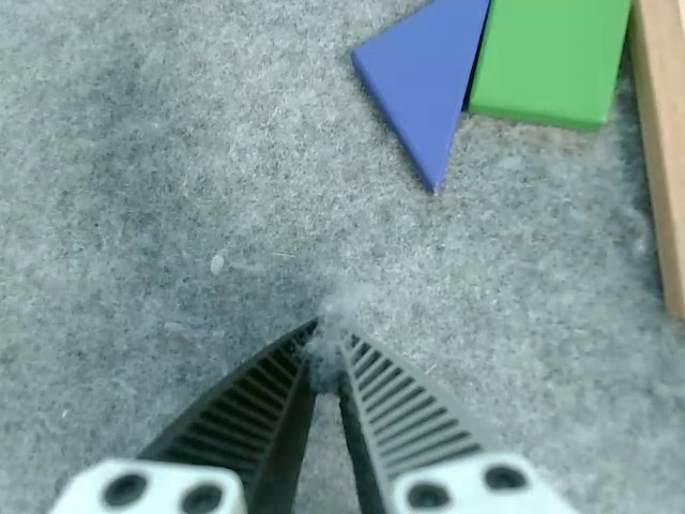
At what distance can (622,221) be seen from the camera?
0.127 m

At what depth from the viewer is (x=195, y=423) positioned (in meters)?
0.090

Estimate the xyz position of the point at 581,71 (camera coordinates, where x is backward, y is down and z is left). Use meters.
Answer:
(-0.126, -0.048, -0.062)

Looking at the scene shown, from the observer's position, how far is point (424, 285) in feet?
0.442

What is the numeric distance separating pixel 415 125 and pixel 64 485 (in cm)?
14.9

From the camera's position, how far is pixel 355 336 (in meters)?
0.121

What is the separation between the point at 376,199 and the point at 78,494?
0.326ft

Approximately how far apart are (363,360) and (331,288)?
35mm

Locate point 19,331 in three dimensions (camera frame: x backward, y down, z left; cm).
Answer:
(-15.8, 2.4, 10.5)

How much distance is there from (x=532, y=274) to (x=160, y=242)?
111 millimetres

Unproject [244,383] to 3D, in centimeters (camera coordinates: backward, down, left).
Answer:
(-10.4, 2.7, 2.1)

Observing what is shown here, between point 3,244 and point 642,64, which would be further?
point 3,244

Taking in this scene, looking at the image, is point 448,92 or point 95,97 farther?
point 95,97

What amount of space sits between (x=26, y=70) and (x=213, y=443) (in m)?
0.156

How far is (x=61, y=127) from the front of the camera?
0.164 metres

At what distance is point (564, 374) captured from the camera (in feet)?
0.407

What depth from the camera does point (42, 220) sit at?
0.530ft

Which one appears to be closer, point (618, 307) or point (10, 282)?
point (618, 307)

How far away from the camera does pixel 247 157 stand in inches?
5.88

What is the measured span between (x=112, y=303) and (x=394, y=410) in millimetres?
103

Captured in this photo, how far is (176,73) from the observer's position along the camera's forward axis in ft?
0.518
